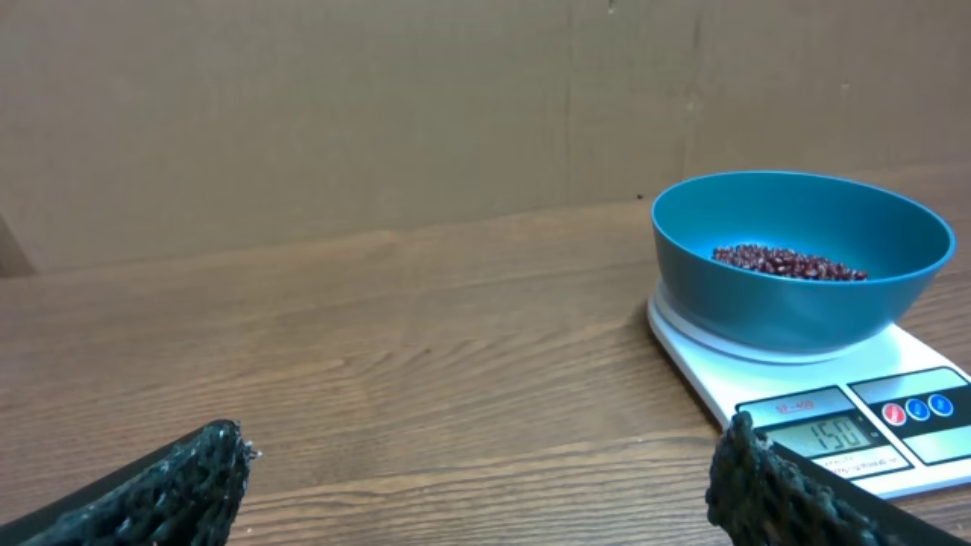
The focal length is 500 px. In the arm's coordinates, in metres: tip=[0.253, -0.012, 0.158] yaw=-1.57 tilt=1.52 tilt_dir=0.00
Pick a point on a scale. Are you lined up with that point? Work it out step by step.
Scale: pixel (865, 404)
Spot straight below the gripper: below the image
Error right in the image ~ 0.210 m
Error up in the image ~ 0.146 m
Image right, in the arm's axes = (cos(yaw), sin(yaw)) = (cos(-1.57), sin(-1.57)) = (0.001, -1.000)
Image up, in the arm's axes = (-sin(yaw), cos(yaw)) = (1.000, 0.001)
Move = error right * image right + error up * image up = 0.210 * (0.001, -1.000) + 0.146 * (1.000, 0.001) = (0.146, -0.210) m
Target = tip + move = (0.253, -0.012) + (0.146, -0.210) = (0.399, -0.222) m
Distance to move = sqrt(0.146**2 + (-0.210)**2) = 0.256 m
Lined up (within 0.02 m)? 0.256 >= 0.02, so no
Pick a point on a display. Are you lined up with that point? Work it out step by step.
Display: pixel (824, 437)
Spot straight below the gripper: below the image
Error right in the image ~ 0.176 m
Error up in the image ~ 0.126 m
Image right, in the arm's axes = (cos(yaw), sin(yaw)) = (cos(-1.57), sin(-1.57)) = (0.001, -1.000)
Image up, in the arm's axes = (-sin(yaw), cos(yaw)) = (1.000, 0.001)
Move = error right * image right + error up * image up = 0.176 * (0.001, -1.000) + 0.126 * (1.000, 0.001) = (0.126, -0.176) m
Target = tip + move = (0.253, -0.012) + (0.126, -0.176) = (0.379, -0.188) m
Distance to move = sqrt(0.126**2 + (-0.176)**2) = 0.216 m
Lined up (within 0.02 m)? 0.216 >= 0.02, so no
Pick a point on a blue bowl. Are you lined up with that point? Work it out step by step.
Blue bowl: pixel (817, 214)
Spot straight below the gripper: below the image
Error right in the image ~ 0.245 m
Error up in the image ~ 0.282 m
Image right, in the arm's axes = (cos(yaw), sin(yaw)) = (cos(-1.57), sin(-1.57)) = (0.001, -1.000)
Image up, in the arm's axes = (-sin(yaw), cos(yaw)) = (1.000, 0.001)
Move = error right * image right + error up * image up = 0.245 * (0.001, -1.000) + 0.282 * (1.000, 0.001) = (0.282, -0.245) m
Target = tip + move = (0.253, -0.012) + (0.282, -0.245) = (0.535, -0.257) m
Distance to move = sqrt(0.282**2 + (-0.245)**2) = 0.374 m
Lined up (within 0.02 m)? 0.374 >= 0.02, so no
